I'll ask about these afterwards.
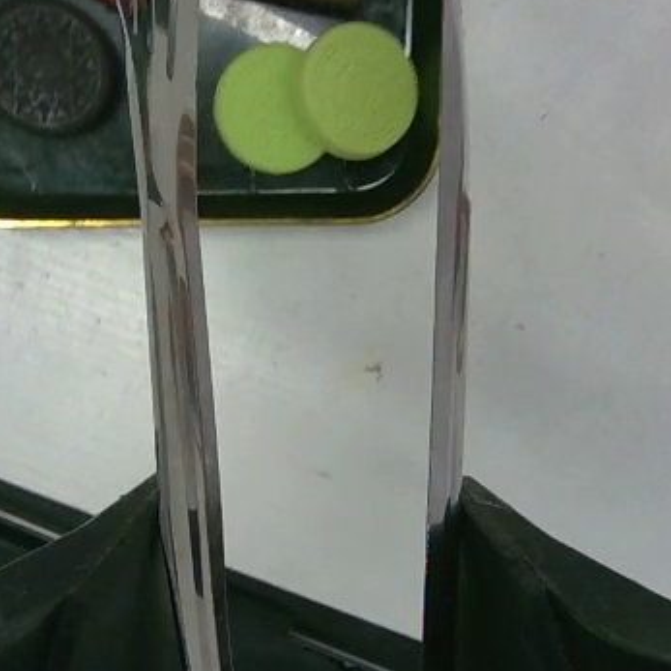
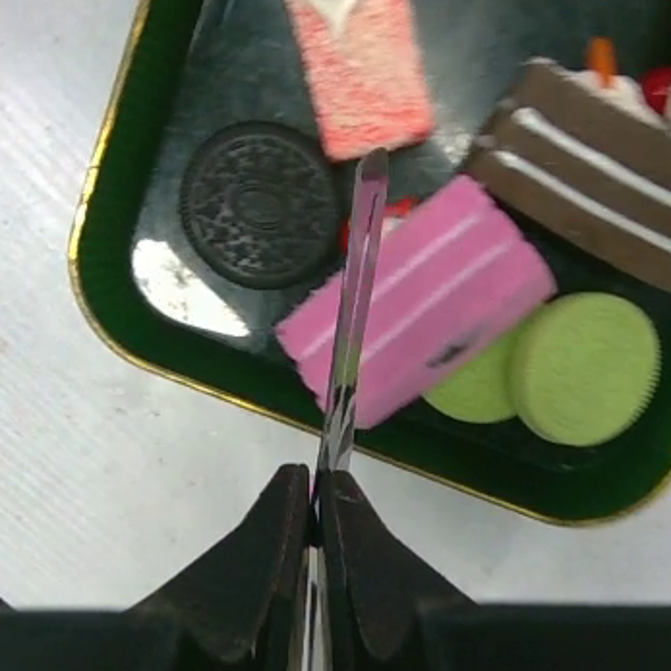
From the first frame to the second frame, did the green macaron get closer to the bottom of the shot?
yes

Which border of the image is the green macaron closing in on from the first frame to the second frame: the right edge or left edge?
right edge

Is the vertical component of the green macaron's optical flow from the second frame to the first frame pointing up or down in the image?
up

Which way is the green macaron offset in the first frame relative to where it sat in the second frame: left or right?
left

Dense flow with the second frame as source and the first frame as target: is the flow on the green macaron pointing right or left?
left

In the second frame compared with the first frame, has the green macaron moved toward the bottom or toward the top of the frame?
toward the bottom

